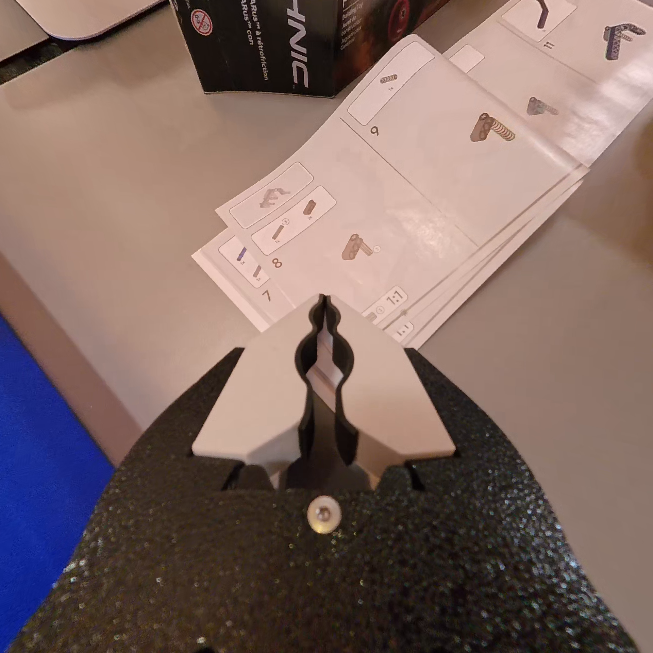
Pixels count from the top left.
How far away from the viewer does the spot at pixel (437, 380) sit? 84 millimeters
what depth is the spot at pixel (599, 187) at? 173 millimeters
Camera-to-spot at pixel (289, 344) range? 99 millimeters
